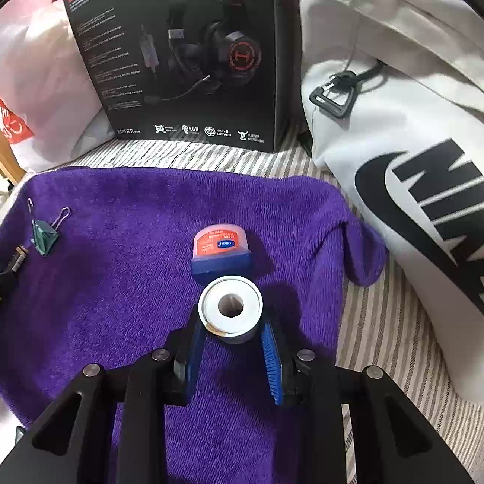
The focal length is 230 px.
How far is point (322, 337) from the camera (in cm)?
9.3
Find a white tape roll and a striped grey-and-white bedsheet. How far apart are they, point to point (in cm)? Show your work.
White tape roll: pixel (231, 305), depth ≈ 11.4 cm
Striped grey-and-white bedsheet: pixel (387, 330), depth ≈ 12.0 cm
Offset in the image plane ≈ 10.5 cm
Depth offset = 12.0 - 11.4 = 0.6 cm
Distance = √(offset in the image plane² + depth offset²) = √(10.5² + 0.6²) = 10.5 cm
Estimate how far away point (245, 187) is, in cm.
13.9
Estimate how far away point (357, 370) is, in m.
0.11
